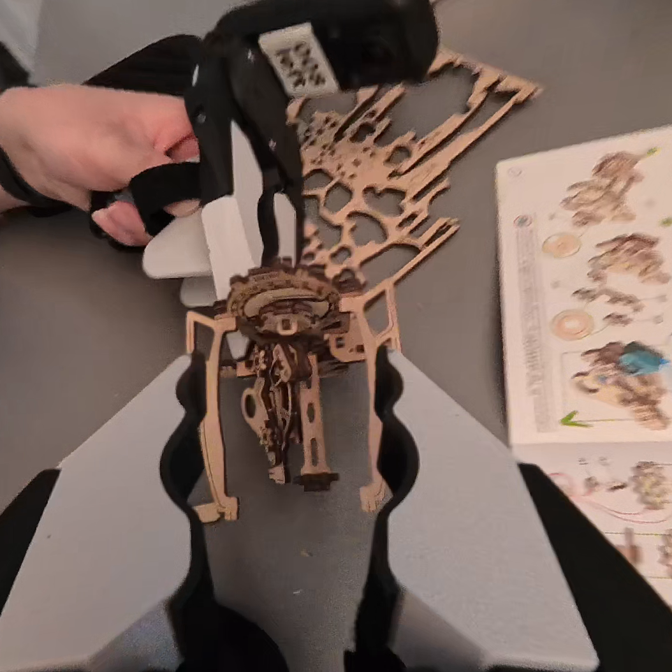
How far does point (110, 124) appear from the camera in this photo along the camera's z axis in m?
0.256

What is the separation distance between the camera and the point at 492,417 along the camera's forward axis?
0.693 ft

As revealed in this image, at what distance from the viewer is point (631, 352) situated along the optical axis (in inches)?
7.93

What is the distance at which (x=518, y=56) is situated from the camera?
31.8 centimetres

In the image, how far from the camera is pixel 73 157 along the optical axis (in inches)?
10.00

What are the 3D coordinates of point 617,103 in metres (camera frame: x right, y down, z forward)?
(0.134, -0.108, 0.278)

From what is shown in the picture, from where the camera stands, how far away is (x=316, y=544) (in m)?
0.202

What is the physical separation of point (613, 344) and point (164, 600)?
0.631 feet

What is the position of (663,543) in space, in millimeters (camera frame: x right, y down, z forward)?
(105, 69, 169)

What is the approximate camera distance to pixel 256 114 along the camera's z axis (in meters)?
0.249

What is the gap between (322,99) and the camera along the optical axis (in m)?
0.355

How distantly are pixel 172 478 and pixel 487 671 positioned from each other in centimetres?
6.0

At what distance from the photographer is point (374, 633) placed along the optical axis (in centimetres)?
17.7

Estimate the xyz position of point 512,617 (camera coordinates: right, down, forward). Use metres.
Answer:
(0.023, 0.037, 0.065)
